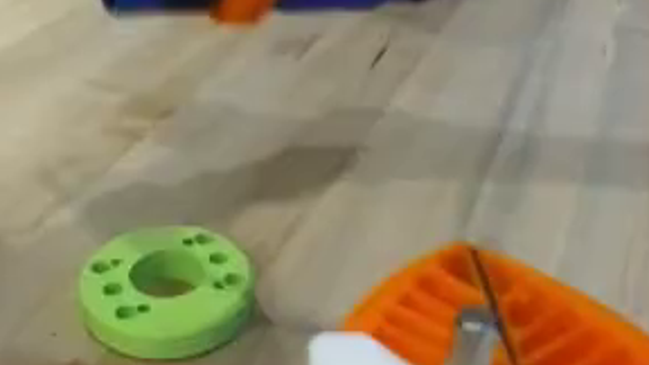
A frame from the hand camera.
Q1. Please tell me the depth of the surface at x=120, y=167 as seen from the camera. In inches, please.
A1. 20.8in

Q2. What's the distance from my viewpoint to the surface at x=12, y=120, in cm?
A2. 57.3cm

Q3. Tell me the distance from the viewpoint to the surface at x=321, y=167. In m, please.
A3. 0.542m

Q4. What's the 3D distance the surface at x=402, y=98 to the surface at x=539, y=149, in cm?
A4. 11.3cm

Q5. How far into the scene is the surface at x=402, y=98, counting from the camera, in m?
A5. 0.634m

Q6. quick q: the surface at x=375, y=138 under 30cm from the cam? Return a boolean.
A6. False

